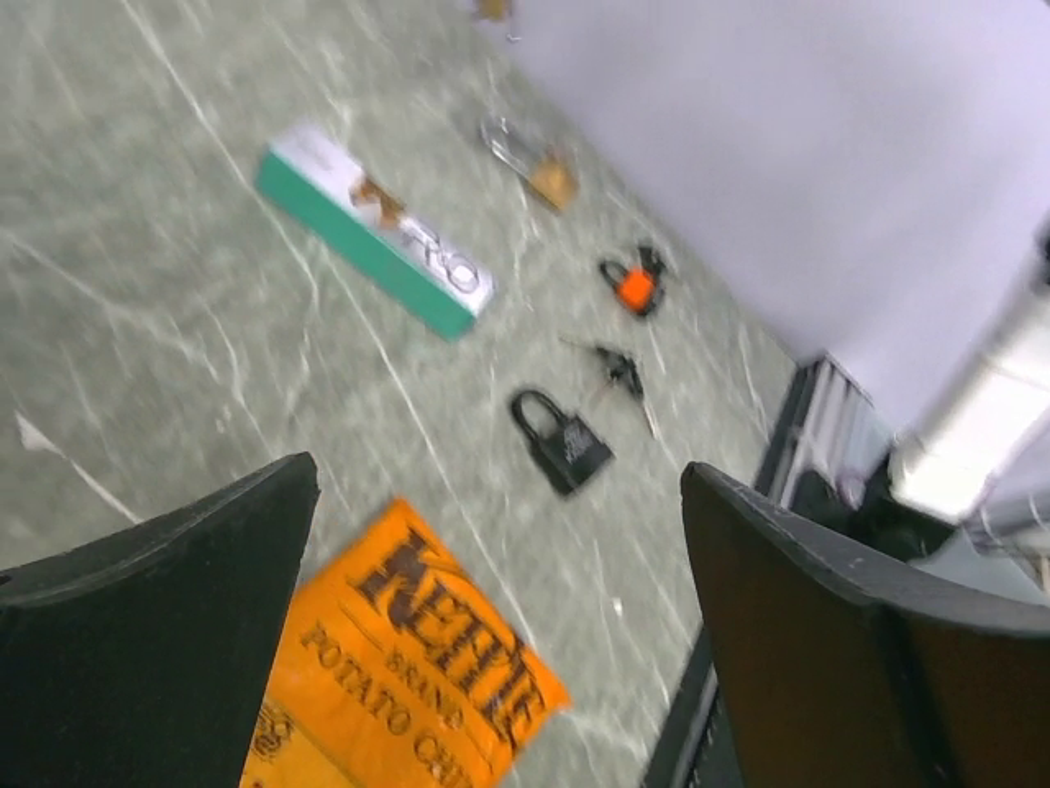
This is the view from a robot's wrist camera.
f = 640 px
If I set the teal box beside the black padlock, which one is bigger? Tell me briefly.
The teal box.
Quick one: depth of the teal box? A rough figure will do. Answer in a sentence.
It's roughly 450 mm from the lens.
I'm curious how wide the teal box is. A rough figure will do. Tell me briefly.
Just about 56 mm.
Could you tell me the width of the black padlock? A rough figure will do. Tell me briefly.
48 mm wide.
